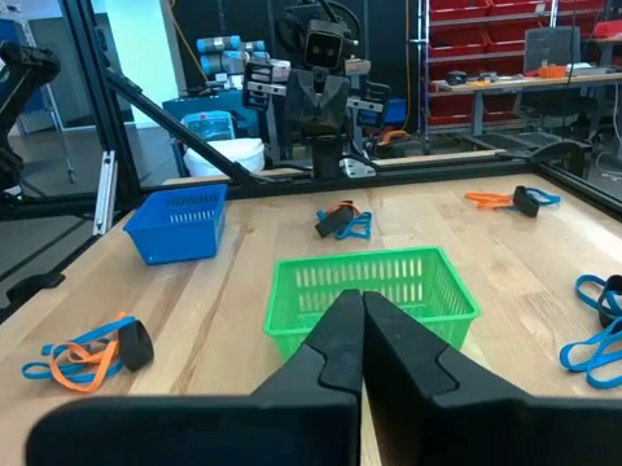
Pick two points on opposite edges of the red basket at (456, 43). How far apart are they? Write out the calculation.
Actual size ≈ 48.1 cm
Opposite edges: (430, 44), (487, 40)
Size in pixels = √((487 − 430)² + (44 − 40)²) = 57 px
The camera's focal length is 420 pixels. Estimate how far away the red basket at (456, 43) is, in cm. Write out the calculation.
Distance from the camera = focal length × actual size ÷ size in pixels = 420 × 48.1 ÷ 57 = 354.4 cm
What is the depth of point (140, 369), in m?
0.35
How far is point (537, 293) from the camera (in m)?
0.40
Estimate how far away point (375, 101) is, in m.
0.54
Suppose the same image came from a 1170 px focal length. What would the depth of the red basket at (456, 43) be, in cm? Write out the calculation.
Distance from the camera = focal length × actual size ÷ size in pixels = 1170 × 48.1 ÷ 57 = 987.3 cm
